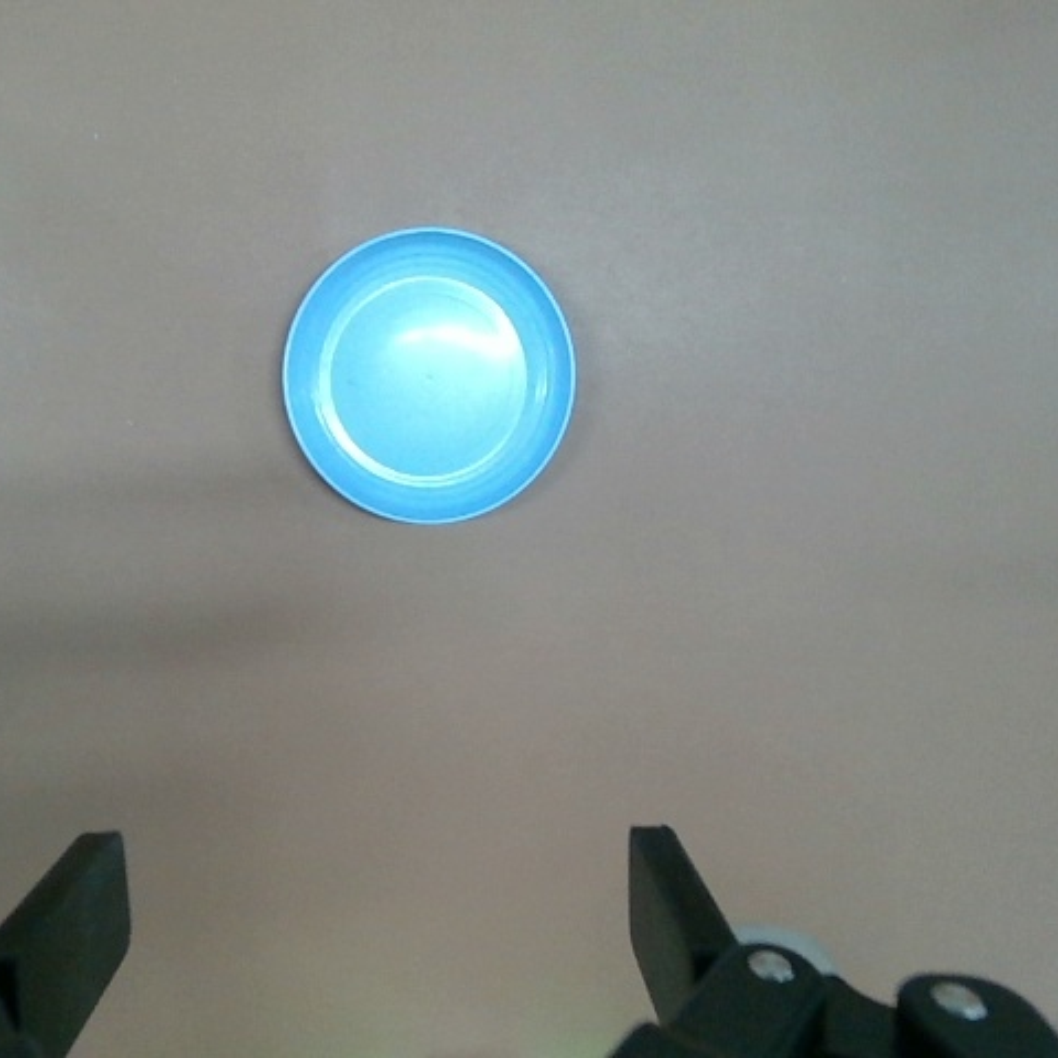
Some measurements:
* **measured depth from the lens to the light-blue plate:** 58.6 cm.
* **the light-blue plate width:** 19.7 cm.
